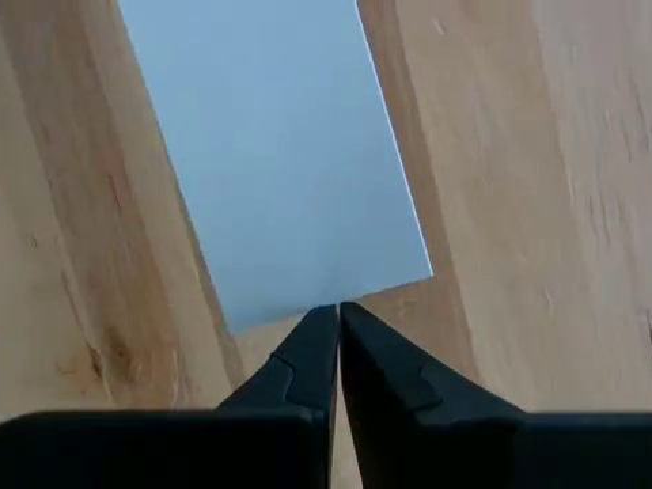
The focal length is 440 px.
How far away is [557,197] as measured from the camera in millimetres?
159

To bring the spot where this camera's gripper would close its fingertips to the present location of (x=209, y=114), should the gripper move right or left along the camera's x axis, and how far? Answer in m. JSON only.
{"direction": "left", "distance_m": 0.028}

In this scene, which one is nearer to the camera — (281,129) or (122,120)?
(281,129)

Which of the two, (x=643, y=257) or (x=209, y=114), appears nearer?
(x=209, y=114)

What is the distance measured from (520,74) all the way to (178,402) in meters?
0.168

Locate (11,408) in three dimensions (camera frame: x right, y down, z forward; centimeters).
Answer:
(-11.8, 6.2, 15.6)

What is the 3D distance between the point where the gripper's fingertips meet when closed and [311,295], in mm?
15

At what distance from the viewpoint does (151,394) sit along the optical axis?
0.158 m

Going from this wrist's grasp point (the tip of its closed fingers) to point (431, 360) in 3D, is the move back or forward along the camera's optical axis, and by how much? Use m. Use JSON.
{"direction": "back", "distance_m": 0.036}

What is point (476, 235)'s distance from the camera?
15.9 centimetres

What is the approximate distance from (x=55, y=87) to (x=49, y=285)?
7.0 cm

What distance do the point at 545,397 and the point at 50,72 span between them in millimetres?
211

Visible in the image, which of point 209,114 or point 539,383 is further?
point 539,383

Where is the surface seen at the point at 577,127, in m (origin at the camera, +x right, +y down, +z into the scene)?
(0.087, -0.041, 0.157)

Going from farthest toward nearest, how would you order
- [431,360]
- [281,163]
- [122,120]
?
[122,120], [281,163], [431,360]

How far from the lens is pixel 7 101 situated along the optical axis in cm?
14.6

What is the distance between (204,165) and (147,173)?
0.069 metres

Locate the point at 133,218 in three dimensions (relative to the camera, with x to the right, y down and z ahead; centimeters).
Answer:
(-6.8, -0.9, 15.2)

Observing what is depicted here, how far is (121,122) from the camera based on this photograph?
148mm

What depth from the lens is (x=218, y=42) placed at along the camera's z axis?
90 millimetres

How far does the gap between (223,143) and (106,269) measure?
0.089 metres

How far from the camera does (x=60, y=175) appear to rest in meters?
0.149

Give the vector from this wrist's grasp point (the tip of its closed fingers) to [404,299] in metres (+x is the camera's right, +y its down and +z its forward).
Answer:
(0.025, 0.001, 0.050)

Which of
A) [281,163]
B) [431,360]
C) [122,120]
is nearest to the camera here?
[431,360]

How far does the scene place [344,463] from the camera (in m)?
0.164

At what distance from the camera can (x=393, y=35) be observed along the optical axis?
15.1cm
